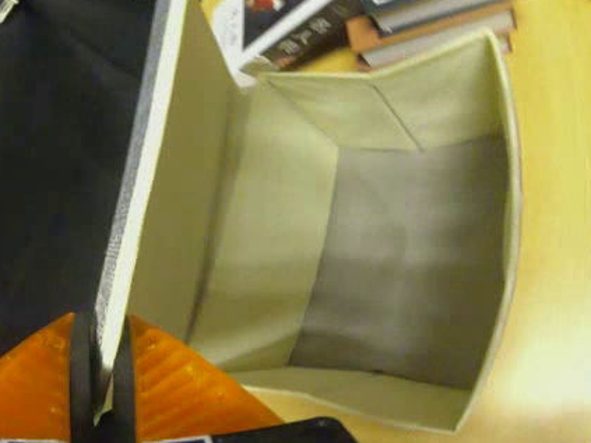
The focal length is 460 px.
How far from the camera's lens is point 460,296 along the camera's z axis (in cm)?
34.7

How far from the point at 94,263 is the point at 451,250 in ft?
2.778

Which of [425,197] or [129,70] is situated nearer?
[425,197]

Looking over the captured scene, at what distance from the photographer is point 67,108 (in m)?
0.874

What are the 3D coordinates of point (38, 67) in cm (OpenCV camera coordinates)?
(-53.1, -37.0, 80.0)

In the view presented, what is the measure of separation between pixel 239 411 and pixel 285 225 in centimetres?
26.7

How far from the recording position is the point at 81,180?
36.36 inches

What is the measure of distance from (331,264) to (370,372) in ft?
0.382

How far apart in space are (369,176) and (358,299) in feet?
0.405

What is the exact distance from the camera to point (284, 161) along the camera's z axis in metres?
0.356

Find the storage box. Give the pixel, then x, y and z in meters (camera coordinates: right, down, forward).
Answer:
(387, 225), at (0.082, 0.007, 0.398)

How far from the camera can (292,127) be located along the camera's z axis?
363 millimetres

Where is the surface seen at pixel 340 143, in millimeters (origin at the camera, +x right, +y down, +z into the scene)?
(44, -80, 426)

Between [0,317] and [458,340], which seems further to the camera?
[0,317]

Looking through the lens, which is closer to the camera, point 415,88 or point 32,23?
point 415,88

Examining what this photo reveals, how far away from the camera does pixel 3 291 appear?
784 mm

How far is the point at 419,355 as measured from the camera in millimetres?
348

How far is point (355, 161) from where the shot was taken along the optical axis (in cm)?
42.9
